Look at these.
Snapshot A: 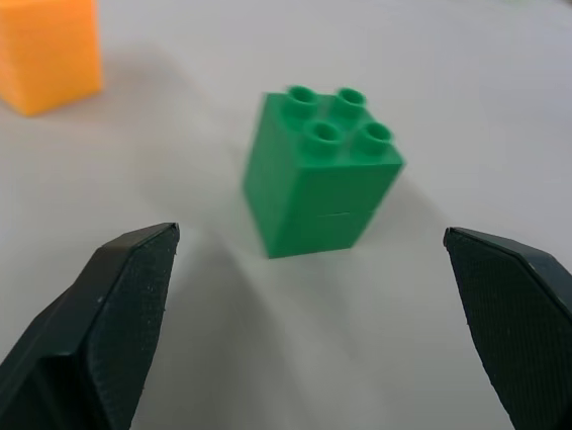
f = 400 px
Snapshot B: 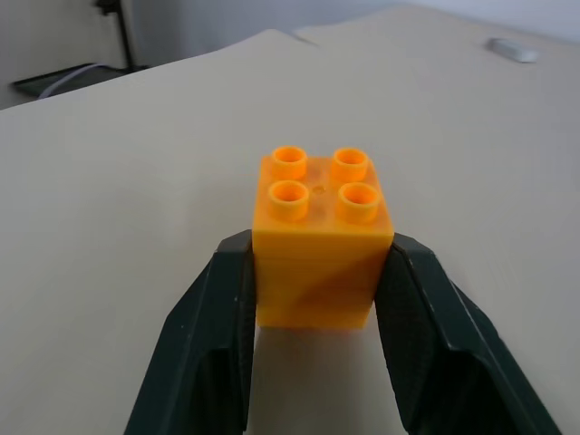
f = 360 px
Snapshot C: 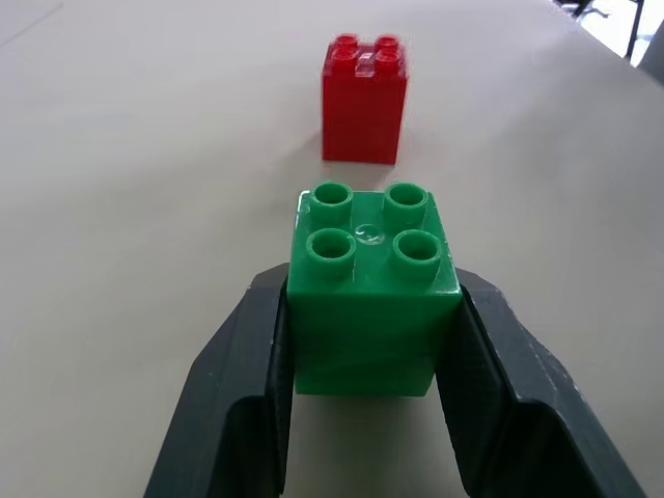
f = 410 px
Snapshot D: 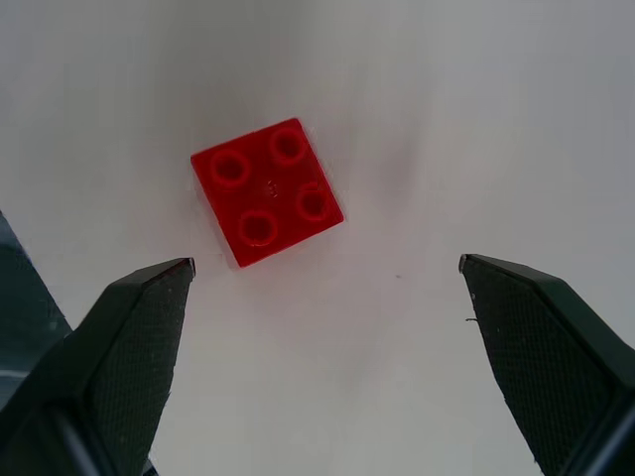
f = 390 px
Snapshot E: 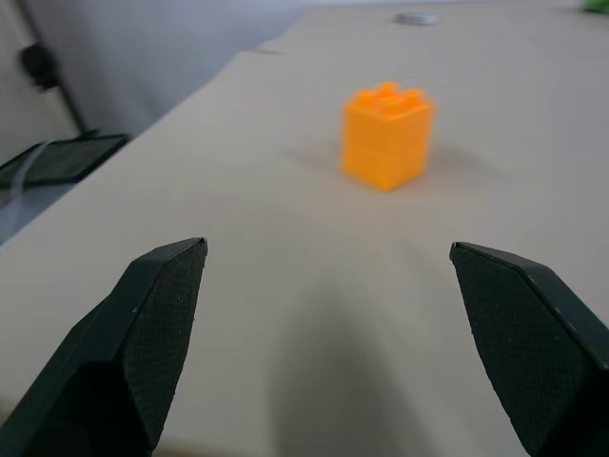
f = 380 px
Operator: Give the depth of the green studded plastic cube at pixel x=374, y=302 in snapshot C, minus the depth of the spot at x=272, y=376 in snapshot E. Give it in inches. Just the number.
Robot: -1.5
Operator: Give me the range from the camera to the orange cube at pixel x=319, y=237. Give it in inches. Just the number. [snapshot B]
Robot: 3.1
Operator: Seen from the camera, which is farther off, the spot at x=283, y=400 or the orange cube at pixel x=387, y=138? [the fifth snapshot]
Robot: orange cube at pixel x=387, y=138
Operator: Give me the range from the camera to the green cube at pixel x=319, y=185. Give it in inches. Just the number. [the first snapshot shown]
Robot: 4.3
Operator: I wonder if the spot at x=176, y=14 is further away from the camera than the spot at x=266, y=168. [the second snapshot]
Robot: Yes.
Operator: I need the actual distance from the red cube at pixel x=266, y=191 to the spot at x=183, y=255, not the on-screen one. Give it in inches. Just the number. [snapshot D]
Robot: 1.4
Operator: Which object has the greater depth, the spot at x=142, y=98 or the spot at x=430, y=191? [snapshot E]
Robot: spot at x=142, y=98
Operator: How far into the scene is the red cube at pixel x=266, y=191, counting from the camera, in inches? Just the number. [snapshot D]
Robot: 4.5
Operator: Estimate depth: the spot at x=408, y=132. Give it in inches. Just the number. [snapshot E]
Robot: 7.3
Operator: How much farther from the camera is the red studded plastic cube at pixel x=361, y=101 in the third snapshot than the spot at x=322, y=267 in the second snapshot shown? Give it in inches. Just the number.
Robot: 3.0
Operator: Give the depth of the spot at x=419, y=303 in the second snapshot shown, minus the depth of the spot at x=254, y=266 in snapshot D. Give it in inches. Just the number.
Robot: -2.4
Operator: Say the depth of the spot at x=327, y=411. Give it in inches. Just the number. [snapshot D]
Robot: 5.5
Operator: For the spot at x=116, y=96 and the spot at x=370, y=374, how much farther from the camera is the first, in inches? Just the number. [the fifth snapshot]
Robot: 28.2
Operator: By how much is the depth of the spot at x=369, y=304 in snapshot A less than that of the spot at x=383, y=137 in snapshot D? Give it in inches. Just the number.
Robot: 1.4
